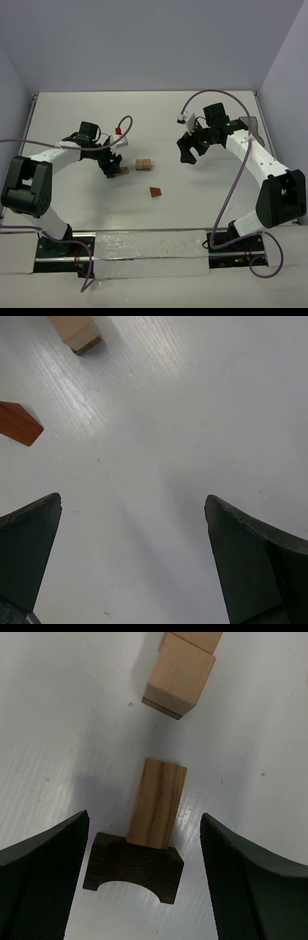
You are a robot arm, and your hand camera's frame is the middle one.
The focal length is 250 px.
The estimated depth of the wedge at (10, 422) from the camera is 0.255 m.
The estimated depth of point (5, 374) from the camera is 0.270 m.
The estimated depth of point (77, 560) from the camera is 0.303 m.
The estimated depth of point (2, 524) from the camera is 0.092 m.
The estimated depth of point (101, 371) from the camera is 0.260 m.
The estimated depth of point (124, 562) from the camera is 0.297 m.
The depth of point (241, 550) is 0.097 m.
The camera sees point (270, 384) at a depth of 0.246 m.
